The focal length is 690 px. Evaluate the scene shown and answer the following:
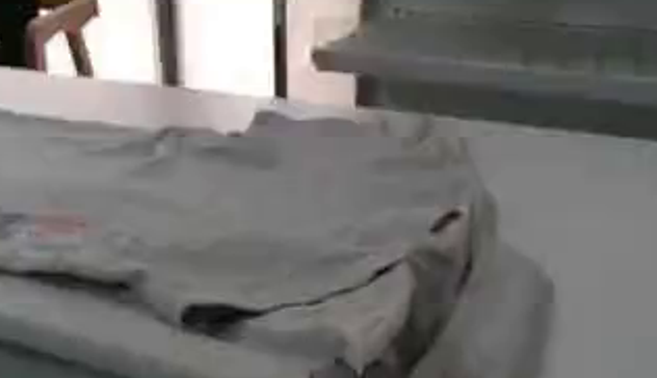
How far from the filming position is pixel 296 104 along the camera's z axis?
0.667m

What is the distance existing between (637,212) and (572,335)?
0.163m

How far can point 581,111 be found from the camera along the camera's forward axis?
55.65 inches

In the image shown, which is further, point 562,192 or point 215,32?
point 215,32

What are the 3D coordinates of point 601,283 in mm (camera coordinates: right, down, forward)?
(144, 50, 357)

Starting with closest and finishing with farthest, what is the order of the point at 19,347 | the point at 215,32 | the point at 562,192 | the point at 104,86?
the point at 19,347 < the point at 562,192 < the point at 104,86 < the point at 215,32

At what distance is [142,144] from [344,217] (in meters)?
0.199

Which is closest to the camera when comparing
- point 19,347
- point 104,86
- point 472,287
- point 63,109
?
point 19,347

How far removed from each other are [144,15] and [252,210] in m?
1.800

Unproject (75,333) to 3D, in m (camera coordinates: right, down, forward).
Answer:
(-0.105, 0.060, 0.285)

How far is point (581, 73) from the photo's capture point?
1074 mm

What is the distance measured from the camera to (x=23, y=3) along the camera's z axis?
1924 millimetres

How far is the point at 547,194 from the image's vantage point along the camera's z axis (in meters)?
0.468

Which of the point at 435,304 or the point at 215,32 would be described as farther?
the point at 215,32

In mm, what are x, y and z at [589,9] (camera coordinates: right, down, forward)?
(520, -356, 1383)

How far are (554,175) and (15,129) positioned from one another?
1.398 feet

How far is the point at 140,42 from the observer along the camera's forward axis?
2.112 m

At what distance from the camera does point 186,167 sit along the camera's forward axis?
0.494 m

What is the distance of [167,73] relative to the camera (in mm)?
2061

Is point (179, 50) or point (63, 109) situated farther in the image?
point (179, 50)

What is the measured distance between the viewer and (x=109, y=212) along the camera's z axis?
0.417 m

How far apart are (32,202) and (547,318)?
31.2cm

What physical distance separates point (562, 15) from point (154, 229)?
1.220m
